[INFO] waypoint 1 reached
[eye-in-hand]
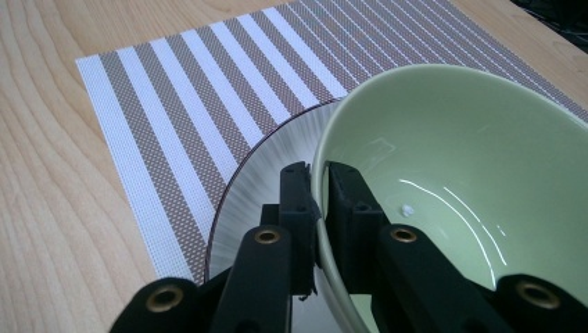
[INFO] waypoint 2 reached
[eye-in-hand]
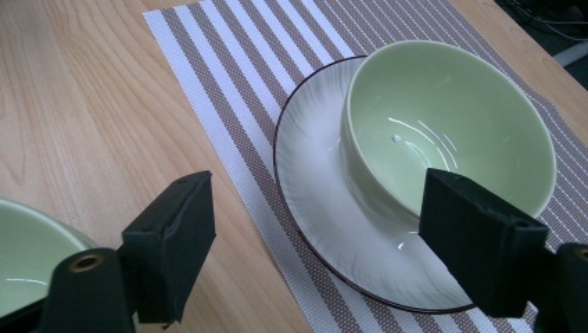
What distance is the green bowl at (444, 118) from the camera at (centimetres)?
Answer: Close to 21.8cm.
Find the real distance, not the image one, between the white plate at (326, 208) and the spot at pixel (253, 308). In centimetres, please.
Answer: Estimated: 7.6cm.
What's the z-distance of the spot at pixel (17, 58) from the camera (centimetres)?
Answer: Estimated at 21.3cm.
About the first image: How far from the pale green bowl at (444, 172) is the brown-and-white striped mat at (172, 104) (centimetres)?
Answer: Roughly 16.4cm in a straight line.
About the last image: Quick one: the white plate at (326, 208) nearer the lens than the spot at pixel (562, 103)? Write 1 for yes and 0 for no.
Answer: 1
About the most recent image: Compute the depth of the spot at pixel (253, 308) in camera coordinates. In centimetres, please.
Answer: The depth is 17.7cm.
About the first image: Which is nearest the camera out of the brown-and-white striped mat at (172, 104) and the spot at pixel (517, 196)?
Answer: The spot at pixel (517, 196) is closer.
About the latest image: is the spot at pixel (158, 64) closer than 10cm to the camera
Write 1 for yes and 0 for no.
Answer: 0
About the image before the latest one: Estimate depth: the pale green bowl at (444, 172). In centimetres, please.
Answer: About 15.4cm.
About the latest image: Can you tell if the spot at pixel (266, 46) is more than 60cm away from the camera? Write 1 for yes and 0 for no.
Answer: 0
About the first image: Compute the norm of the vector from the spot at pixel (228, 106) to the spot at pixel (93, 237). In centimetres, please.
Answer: Roughly 10.5cm in a straight line.
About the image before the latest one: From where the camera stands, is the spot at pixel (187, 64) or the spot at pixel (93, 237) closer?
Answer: That's the spot at pixel (93, 237).
